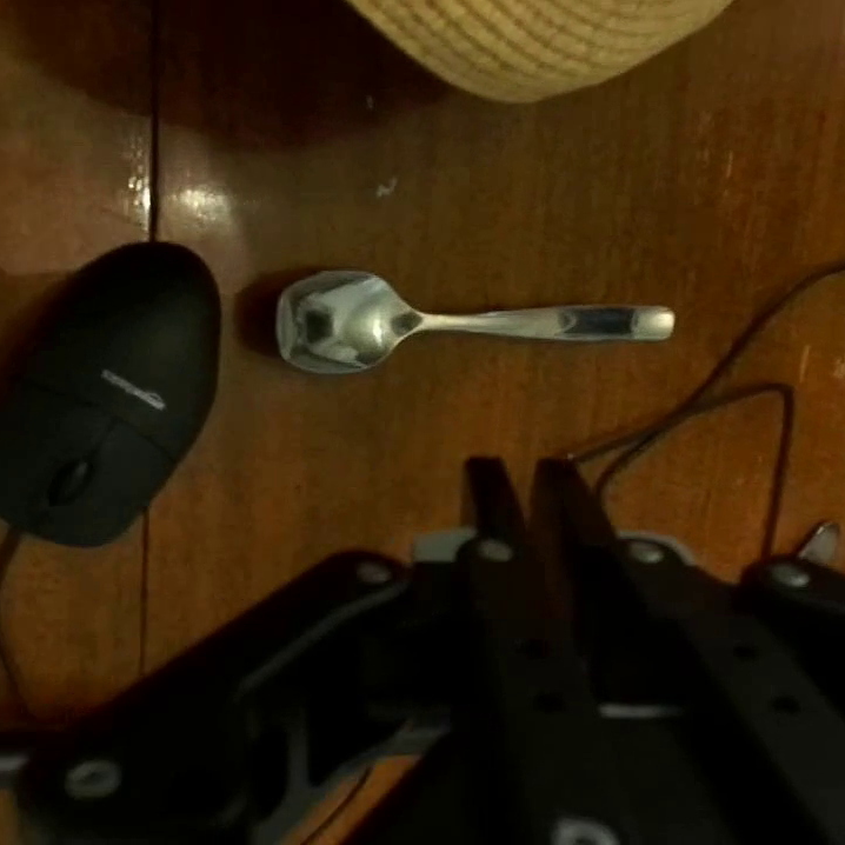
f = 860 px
Compared with panning right, does panning the camera left carry less or more chance of the black mouse blocking the middle of the view?
More
To set a sponge in the same half of the image as the black mouse, should the robot put it in the left or right half?
Left
